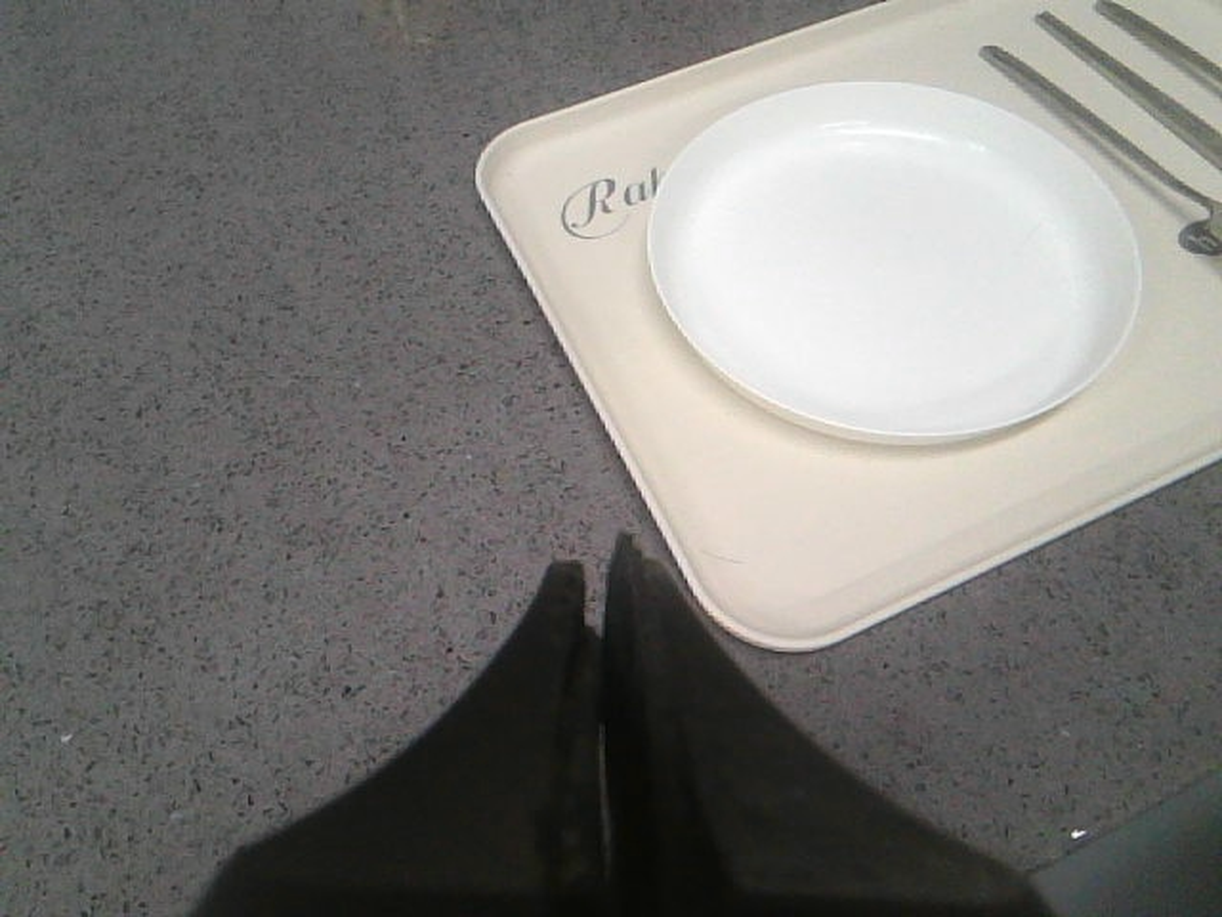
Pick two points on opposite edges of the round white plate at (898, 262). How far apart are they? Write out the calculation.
Real span ≈ 18.1 cm
Opposite edges: (650, 262), (1138, 262)
Span in the image = 1138 - 650 = 488 px
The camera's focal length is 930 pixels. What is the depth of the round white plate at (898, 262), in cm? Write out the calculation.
Distance = focal length · real span / span in the image = 930 · 18.1 / 488 = 34.5 cm
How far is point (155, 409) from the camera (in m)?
0.36
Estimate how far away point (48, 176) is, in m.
0.43
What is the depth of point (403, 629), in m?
0.30
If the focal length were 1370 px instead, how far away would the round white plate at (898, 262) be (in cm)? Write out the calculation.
Distance = focal length · real span / span in the image = 1370 · 18.1 / 488 = 50.8 cm
